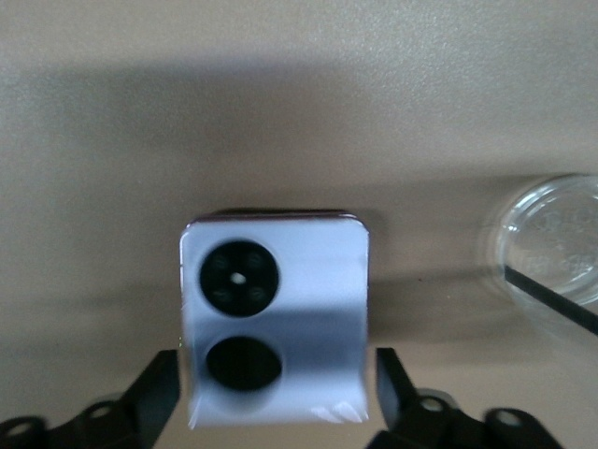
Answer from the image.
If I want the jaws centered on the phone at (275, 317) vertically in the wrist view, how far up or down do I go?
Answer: 2.4 cm up
